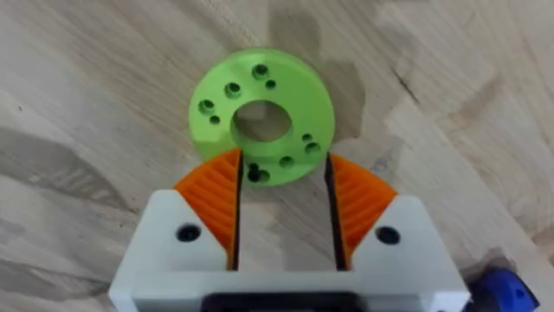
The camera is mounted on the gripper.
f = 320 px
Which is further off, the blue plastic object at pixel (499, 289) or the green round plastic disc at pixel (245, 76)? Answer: the blue plastic object
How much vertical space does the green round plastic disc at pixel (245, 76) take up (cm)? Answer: 2.0 cm
